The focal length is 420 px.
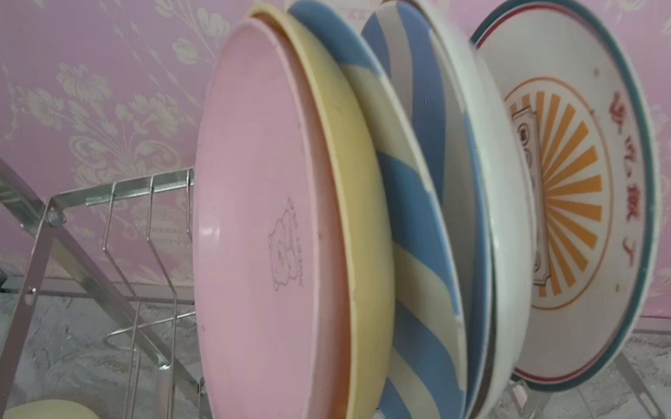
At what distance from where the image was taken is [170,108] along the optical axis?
1.618 ft

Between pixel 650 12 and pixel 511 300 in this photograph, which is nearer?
pixel 511 300

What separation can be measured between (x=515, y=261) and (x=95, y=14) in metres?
0.45

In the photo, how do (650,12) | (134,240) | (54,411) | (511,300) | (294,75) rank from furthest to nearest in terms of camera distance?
(134,240)
(54,411)
(650,12)
(294,75)
(511,300)

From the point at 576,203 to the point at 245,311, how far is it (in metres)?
0.19

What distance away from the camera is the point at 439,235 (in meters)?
0.12

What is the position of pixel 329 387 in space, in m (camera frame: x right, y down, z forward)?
(-0.001, 0.055, 0.136)

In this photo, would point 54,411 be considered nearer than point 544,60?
No

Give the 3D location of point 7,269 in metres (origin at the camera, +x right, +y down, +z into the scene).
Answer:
(-0.496, 0.094, 0.784)

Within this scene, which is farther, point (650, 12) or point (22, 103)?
point (22, 103)

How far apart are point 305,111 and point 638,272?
136 mm

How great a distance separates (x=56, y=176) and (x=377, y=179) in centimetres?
58.4

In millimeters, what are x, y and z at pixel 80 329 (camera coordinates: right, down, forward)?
(-345, 162, 672)

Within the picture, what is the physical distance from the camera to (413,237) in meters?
0.13

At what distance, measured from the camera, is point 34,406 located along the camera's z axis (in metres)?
0.57

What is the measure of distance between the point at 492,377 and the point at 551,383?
0.08m

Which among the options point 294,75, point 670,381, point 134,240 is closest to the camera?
point 294,75

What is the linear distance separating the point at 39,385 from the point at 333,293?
640 millimetres

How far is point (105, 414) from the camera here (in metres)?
0.57

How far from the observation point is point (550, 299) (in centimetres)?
20.8

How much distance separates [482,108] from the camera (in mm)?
128

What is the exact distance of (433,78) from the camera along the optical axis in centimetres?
14.5

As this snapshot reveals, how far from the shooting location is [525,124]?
224 millimetres
